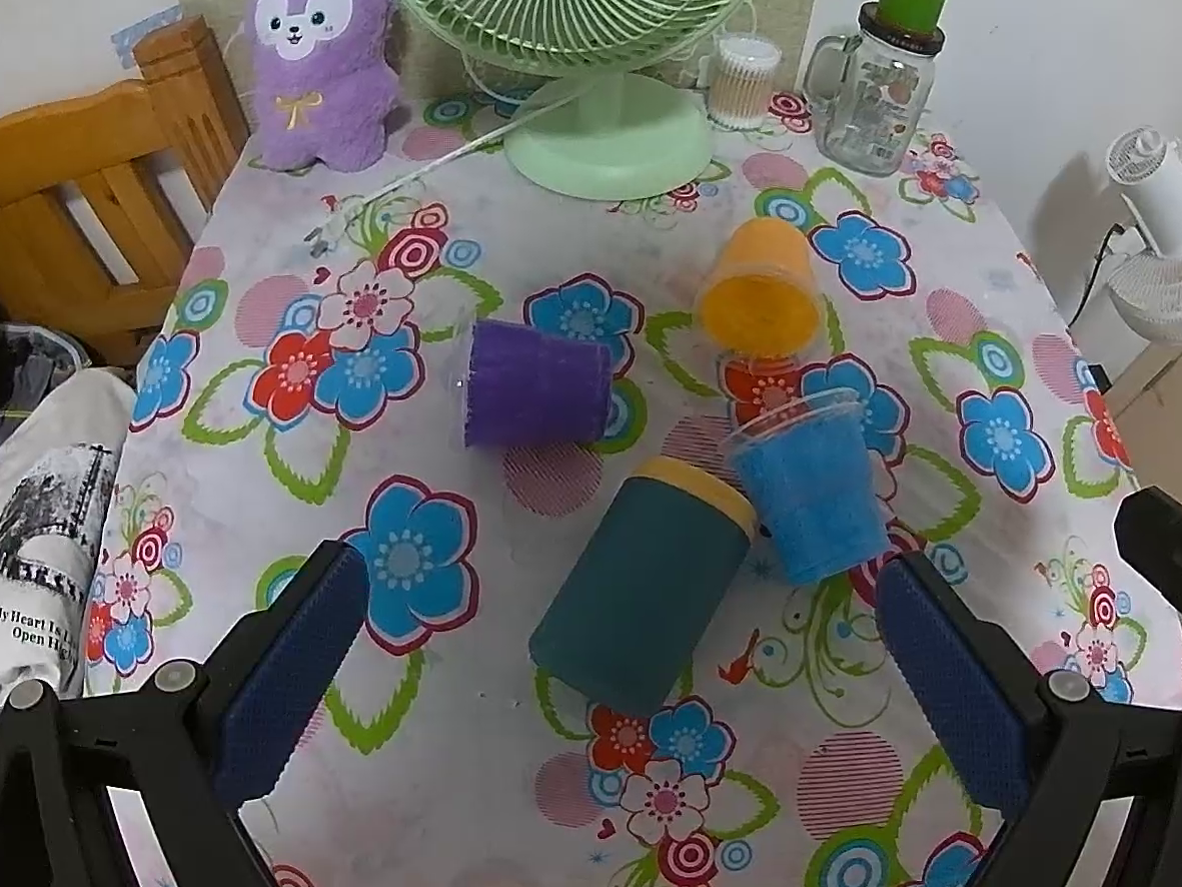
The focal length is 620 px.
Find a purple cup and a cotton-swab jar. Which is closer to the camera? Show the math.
Purple cup: pixel (535, 385), depth ≈ 29.8 cm
Cotton-swab jar: pixel (746, 80), depth ≈ 48.2 cm
Comparison: 29.8 < 48.2
Answer: purple cup
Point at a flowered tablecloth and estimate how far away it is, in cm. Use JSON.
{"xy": [413, 824], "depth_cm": 22.2}
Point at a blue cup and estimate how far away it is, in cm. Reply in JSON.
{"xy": [809, 494], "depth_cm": 27.8}
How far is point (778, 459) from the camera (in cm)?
28.3
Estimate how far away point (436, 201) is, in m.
0.455
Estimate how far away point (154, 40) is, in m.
0.373
